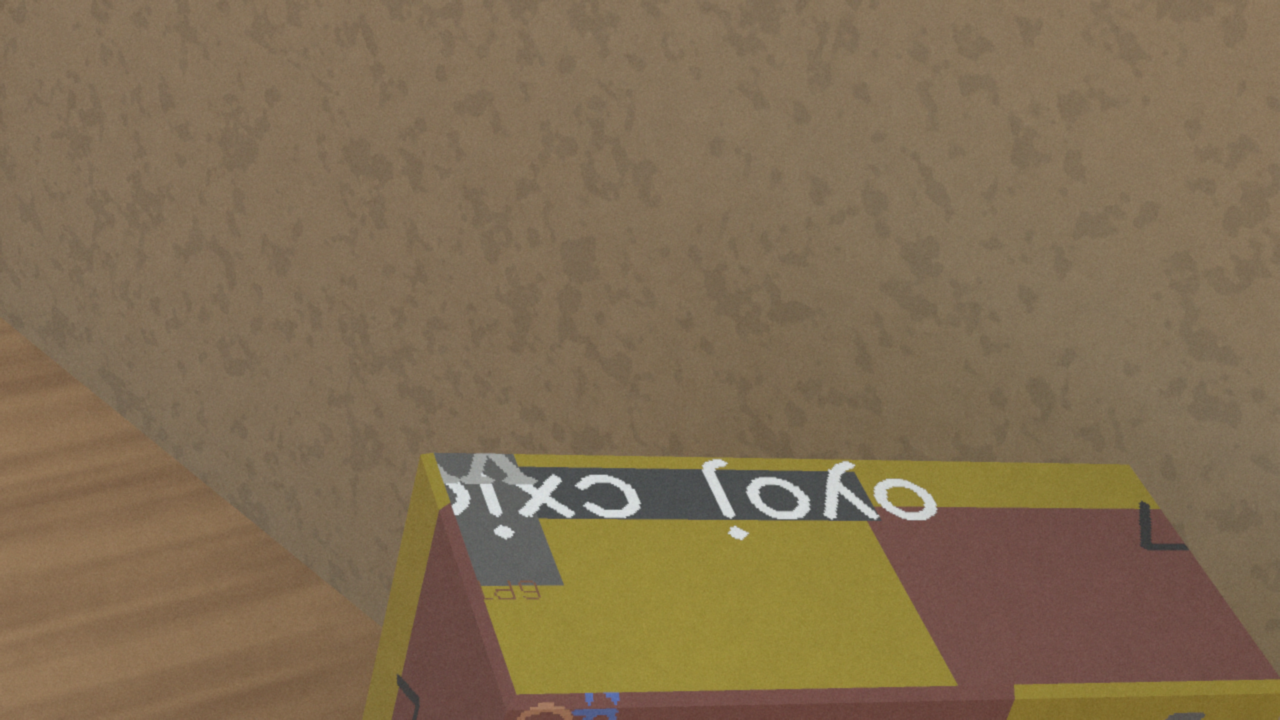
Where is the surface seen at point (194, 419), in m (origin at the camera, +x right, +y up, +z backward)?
(-0.062, -0.008, -0.337)

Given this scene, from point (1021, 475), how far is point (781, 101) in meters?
0.056

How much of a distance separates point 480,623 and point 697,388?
0.093 meters

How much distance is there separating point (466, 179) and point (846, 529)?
0.099m

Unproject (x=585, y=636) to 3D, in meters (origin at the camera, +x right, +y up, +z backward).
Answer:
(-0.004, -0.021, -0.183)

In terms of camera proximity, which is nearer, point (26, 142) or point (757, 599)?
point (757, 599)

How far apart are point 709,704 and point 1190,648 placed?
0.145ft

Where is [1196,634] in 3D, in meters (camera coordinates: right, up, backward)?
(0.046, -0.023, -0.201)

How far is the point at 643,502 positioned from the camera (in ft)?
0.654

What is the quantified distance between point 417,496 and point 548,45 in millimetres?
87

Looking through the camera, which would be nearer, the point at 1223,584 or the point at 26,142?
the point at 1223,584

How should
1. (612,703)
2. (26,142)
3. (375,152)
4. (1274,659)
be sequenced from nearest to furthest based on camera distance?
1. (612,703)
2. (1274,659)
3. (375,152)
4. (26,142)

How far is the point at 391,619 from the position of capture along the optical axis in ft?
0.677

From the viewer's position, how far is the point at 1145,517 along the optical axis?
0.215 metres

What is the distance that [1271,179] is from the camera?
21.9cm

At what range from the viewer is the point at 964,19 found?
0.772 feet

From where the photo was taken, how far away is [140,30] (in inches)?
12.62

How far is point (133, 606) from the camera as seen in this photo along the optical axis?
0.315 meters

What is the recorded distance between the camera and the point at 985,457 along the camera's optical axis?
0.816 feet

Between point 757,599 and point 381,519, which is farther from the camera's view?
point 381,519

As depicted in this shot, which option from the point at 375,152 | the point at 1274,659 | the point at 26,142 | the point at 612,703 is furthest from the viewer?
the point at 26,142

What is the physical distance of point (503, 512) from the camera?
0.636 feet
